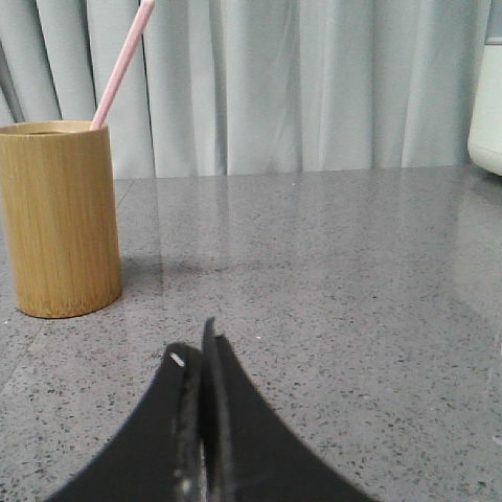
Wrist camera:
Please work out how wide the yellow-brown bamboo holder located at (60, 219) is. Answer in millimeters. Approx. 78 millimeters
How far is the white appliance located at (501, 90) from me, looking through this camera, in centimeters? Approx. 58 centimeters
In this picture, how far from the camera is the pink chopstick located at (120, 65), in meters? Approx. 0.34 meters
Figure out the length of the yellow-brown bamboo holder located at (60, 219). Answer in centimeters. Approx. 15 centimeters
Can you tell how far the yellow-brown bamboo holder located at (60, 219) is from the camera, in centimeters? Approx. 35 centimeters
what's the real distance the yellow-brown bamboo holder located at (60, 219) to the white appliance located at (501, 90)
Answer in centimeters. Approx. 52 centimeters
